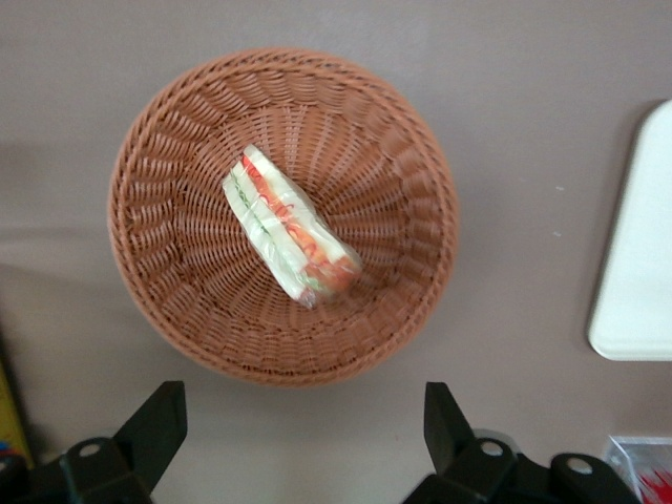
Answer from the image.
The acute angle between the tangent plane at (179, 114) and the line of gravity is 34°.
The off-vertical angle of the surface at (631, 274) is 89°.
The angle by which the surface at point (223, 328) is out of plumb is 27°.
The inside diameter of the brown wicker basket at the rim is 27 centimetres.
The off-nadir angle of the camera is 19°.
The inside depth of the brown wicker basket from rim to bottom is 4 centimetres.
